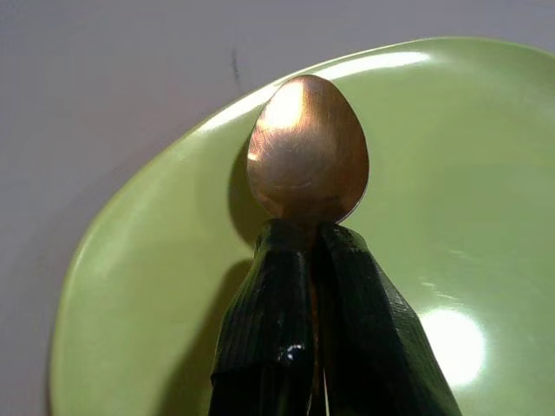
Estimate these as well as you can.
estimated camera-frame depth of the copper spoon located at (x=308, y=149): 0.117 m.
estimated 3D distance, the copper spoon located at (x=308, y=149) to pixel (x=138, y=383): 0.087 m.
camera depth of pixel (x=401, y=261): 0.119 m.
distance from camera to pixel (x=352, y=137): 0.118 m.
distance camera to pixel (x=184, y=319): 0.106 m.
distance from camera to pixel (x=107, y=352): 0.101 m.
